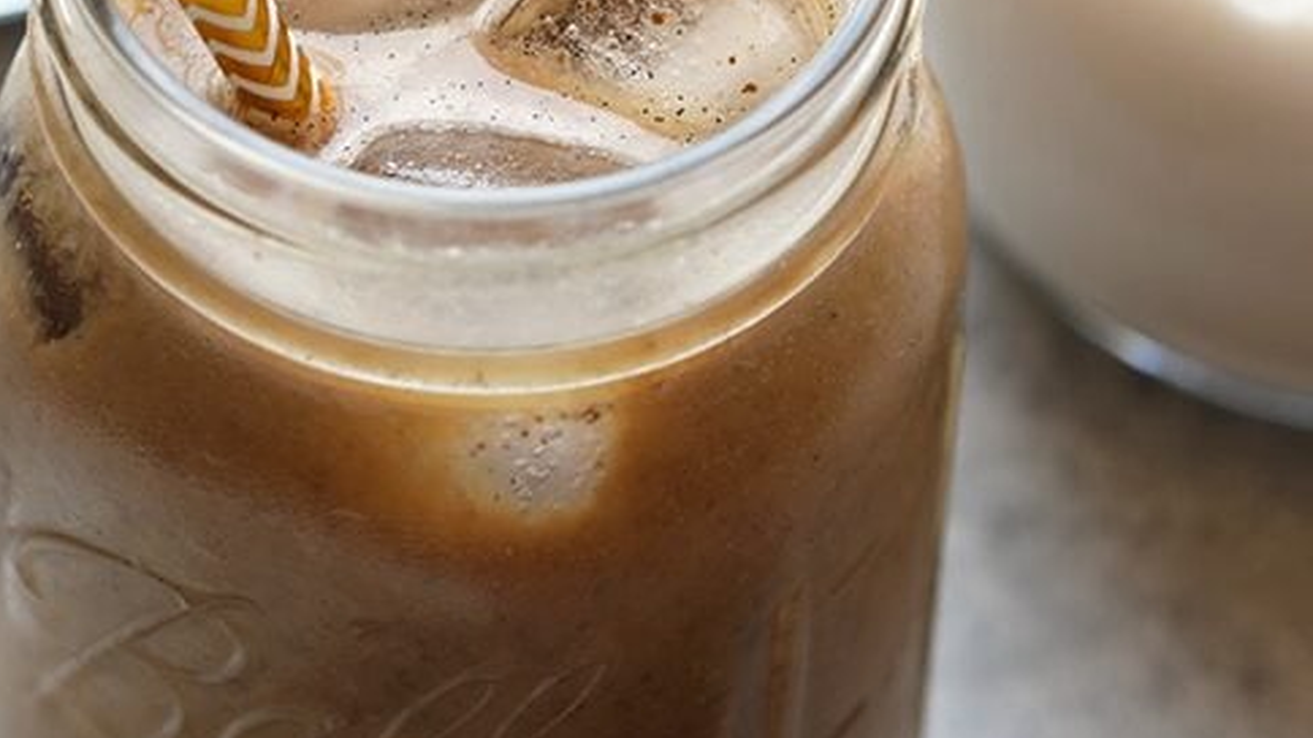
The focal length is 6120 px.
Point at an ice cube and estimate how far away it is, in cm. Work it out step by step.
Location: (657, 17)
Endpoints: (497, 14), (823, 23)
Apparent size = sqrt((823 - 497)**2 + (23 - 14)**2) = 326 px
Actual size ~ 2.7 cm
Depth = focal length * actual size / apparent size = 6120 * 2.7 / 326 = 50.7 cm
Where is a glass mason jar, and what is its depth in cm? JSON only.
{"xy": [457, 446], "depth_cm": 49.0}
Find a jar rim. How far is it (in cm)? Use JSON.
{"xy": [581, 196], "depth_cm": 47.4}
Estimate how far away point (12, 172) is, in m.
0.515
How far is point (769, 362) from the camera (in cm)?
49.6
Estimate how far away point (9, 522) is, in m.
0.524
